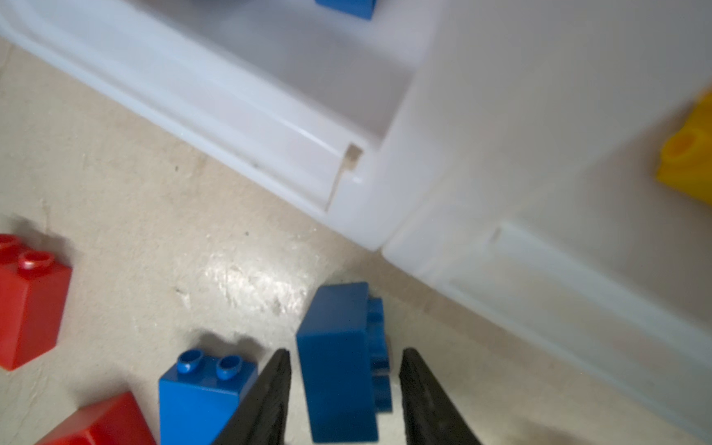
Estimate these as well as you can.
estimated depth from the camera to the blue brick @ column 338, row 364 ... 78 mm.
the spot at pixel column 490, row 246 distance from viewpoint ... 53 mm.
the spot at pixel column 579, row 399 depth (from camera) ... 107 mm.
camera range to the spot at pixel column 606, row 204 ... 91 mm.
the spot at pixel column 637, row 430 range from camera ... 108 mm.
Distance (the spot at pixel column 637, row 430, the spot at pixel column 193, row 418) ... 163 mm.
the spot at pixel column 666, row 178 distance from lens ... 85 mm.
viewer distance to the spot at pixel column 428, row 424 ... 70 mm.
